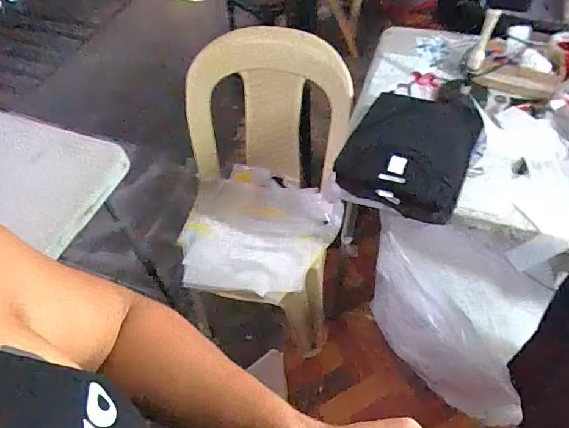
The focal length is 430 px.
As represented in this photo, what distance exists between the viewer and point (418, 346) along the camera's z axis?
3.506 feet

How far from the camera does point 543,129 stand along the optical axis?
89.6 centimetres

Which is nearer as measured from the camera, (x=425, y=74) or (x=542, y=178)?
(x=542, y=178)

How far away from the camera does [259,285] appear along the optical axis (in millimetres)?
1085

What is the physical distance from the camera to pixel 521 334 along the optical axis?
92.7 cm

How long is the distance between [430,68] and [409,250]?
0.465 metres

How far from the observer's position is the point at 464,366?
1.024 metres

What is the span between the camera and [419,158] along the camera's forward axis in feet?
2.728

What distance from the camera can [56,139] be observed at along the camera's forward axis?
3.102 ft

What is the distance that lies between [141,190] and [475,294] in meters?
1.451

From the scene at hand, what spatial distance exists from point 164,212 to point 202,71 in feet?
2.672

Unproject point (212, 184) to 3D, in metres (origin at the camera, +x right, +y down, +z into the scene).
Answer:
(-0.221, -0.089, 1.336)

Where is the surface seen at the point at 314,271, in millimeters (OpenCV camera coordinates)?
(76, 148, 1115)

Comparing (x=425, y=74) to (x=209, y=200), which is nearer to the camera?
(x=425, y=74)

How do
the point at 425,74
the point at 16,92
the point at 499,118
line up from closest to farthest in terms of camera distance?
the point at 499,118 → the point at 425,74 → the point at 16,92

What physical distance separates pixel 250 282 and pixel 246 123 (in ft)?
1.839

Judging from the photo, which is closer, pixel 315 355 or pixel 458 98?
pixel 458 98

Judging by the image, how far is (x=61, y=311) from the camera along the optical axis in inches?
11.76

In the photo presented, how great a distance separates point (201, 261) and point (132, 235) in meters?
0.201

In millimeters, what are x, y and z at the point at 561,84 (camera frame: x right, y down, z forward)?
(629, -293, 985)

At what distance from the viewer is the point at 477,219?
31.26 inches

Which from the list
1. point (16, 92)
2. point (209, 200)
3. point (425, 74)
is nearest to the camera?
point (425, 74)

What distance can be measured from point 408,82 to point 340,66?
0.185 metres
